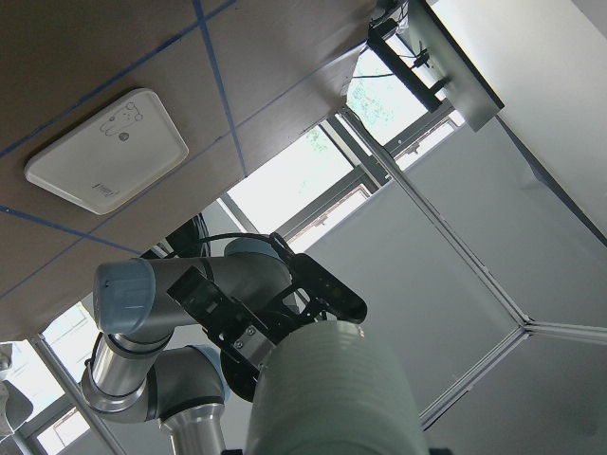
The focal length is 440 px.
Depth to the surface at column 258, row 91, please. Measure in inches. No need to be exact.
It's 36 inches away.
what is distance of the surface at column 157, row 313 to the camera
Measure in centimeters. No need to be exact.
Depth: 48 centimeters.
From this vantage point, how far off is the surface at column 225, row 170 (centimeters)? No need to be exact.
About 120 centimeters.
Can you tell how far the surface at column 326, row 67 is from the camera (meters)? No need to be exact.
It's 1.07 meters away.
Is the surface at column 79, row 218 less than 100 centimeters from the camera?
yes
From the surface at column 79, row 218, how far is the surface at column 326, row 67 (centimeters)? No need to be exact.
Around 65 centimeters, point to point.
